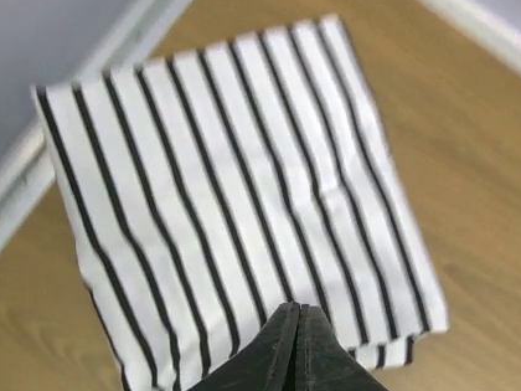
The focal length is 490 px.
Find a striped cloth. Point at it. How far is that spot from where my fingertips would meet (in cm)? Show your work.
Where the fingertips would meet: pixel (300, 314), depth: about 14.9 cm
Striped cloth: pixel (226, 173), depth: about 28.2 cm
Forward = object depth - fingertip depth = 28.2 - 14.9 = 13.3 cm
Right of the fingertips: about -4.8 cm
Down from the fingertips: about -6.7 cm
Total distance = sqrt(forward^2 + right^2 + down^2) = sqrt(13.3^2 + (-4.8)^2 + (-6.7)^2) = 15.6 cm
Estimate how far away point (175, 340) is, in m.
0.276
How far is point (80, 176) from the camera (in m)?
0.275
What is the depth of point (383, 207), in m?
0.293
